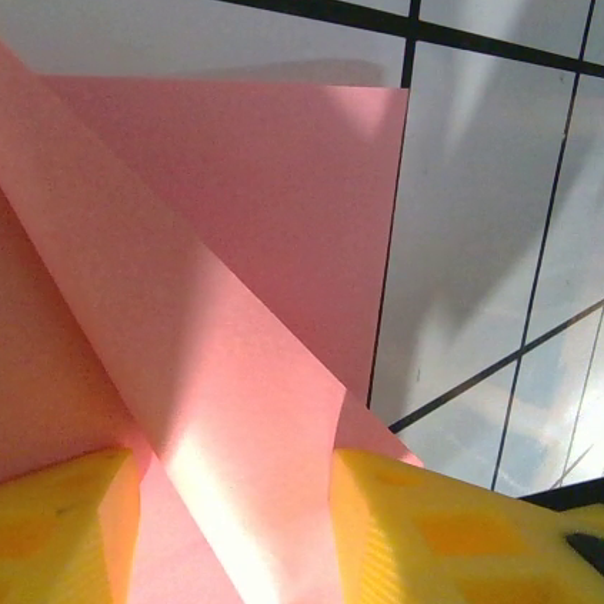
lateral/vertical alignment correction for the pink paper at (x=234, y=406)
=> 0.1 cm to the right / 1.9 cm up
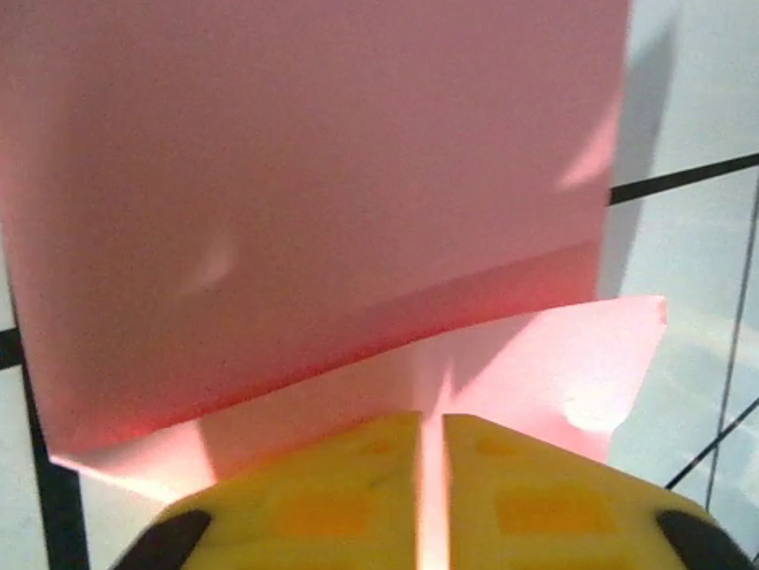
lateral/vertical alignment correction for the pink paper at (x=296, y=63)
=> 1.6 cm to the left / 5.4 cm up
